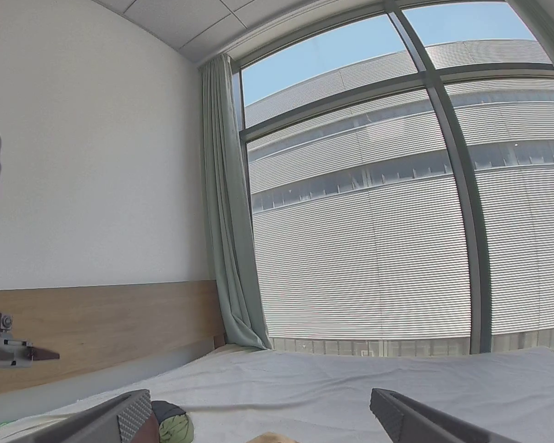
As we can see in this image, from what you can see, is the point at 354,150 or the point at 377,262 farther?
the point at 354,150

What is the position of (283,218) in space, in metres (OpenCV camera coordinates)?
(0.042, -0.023, 1.628)

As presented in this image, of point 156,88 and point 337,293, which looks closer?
point 337,293

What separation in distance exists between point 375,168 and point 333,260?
0.63 metres

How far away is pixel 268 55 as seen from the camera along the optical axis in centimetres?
209.0

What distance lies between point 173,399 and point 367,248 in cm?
126.2

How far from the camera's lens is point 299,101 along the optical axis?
1.80m

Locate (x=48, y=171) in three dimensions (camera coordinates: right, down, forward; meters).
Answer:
(-1.047, -0.298, 0.841)

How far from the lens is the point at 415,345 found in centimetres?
112.8

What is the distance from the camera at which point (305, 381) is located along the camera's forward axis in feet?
2.86

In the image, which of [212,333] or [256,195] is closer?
[212,333]

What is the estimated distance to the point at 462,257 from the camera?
114.4 cm

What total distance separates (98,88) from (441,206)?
6.972 ft

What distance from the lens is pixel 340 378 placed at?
0.87 metres

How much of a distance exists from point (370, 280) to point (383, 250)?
0.612 feet

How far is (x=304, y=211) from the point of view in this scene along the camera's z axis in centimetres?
157.5

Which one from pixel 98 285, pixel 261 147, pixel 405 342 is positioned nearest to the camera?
pixel 98 285

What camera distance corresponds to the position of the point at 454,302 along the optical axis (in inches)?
43.49

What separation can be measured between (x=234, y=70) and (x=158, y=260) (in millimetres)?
1933

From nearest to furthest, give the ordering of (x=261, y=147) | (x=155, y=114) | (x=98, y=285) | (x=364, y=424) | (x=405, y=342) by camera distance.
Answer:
(x=364, y=424) → (x=98, y=285) → (x=405, y=342) → (x=155, y=114) → (x=261, y=147)

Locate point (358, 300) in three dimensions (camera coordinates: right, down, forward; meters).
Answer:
(0.489, 0.443, 1.311)

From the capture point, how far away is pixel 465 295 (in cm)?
109.1

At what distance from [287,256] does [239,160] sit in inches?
30.09
